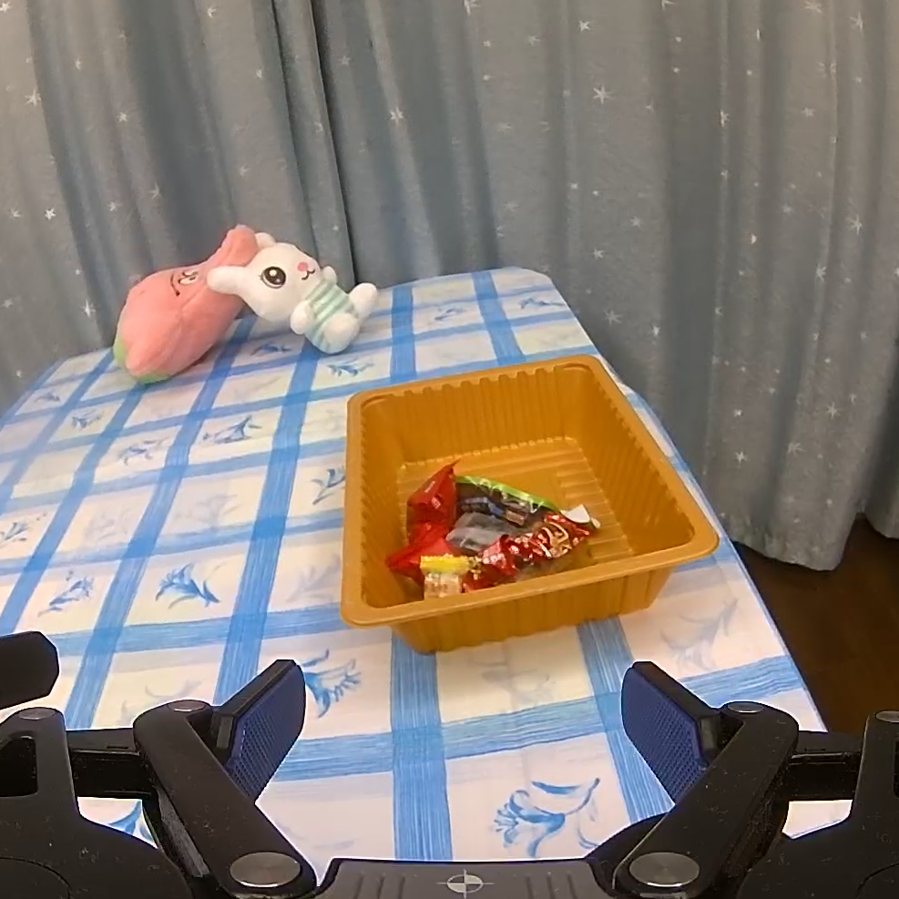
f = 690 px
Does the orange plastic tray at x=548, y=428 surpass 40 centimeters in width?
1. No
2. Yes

1

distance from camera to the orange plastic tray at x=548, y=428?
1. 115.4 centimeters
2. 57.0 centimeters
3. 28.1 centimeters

2

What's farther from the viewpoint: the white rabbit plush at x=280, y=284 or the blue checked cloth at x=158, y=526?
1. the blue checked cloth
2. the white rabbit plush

2

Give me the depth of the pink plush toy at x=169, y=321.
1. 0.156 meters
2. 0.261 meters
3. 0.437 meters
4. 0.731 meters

4

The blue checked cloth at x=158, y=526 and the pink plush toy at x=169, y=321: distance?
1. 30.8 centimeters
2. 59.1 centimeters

1

